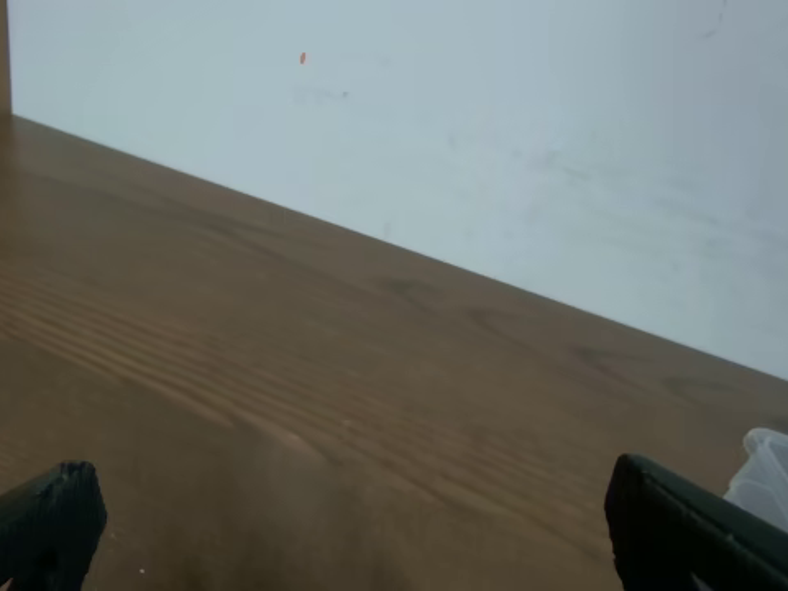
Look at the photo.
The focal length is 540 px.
How far ahead, along the approach direction, is the container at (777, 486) from the gripper fingers? Answer in a sentence. I'd say 4.8 in.
What's the lateral misalignment of the container relative to the jaws? Answer in a sentence. I'd say 8.5 in right.
